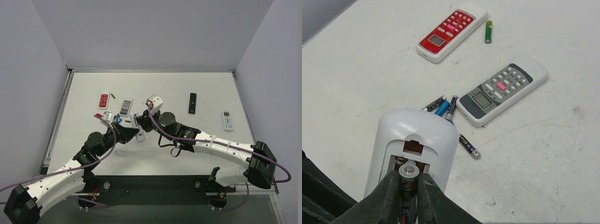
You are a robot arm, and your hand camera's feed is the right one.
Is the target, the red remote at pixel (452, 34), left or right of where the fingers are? right
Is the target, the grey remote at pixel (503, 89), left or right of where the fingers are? right
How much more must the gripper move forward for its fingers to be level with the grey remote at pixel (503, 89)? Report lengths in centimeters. 23.8
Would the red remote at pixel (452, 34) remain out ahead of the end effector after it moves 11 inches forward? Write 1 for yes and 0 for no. 1
